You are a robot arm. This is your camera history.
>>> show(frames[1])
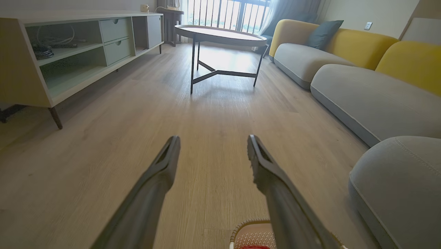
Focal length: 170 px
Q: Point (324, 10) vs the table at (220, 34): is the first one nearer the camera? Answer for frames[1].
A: No
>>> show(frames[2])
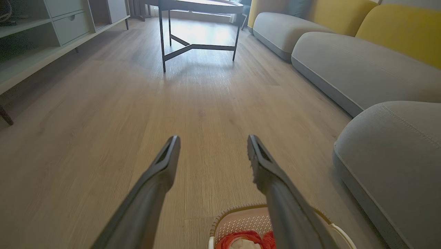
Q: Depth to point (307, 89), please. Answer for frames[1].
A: 1.78 m
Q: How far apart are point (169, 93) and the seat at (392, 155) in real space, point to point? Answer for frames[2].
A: 1.04 m
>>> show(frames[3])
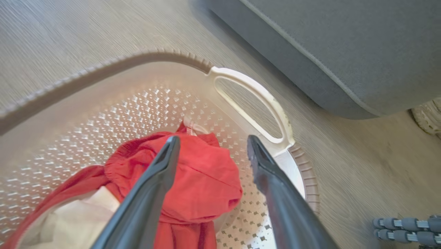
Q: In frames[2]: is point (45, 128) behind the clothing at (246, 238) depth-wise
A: Yes
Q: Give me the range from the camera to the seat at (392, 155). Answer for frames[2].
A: 0.43 m
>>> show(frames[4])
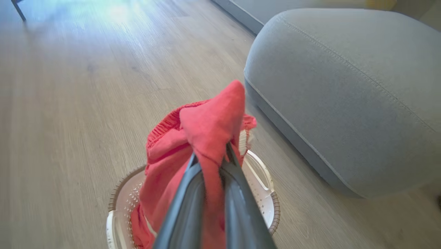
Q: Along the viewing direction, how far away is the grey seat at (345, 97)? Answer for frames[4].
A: 0.38 m
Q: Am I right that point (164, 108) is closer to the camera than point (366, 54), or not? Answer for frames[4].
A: No
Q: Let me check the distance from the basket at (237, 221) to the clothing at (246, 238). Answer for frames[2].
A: 0.06 m
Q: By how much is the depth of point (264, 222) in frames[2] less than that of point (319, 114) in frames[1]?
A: 0.91 m
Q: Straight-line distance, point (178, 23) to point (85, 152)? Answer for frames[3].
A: 0.38 m
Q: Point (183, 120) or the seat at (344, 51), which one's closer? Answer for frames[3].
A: Point (183, 120)
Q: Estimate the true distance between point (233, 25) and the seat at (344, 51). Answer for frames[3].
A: 0.22 m
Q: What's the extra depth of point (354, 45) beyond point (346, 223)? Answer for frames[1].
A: 1.15 m
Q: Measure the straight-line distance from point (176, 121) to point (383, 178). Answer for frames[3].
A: 0.59 m
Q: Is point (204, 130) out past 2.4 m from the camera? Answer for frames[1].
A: No
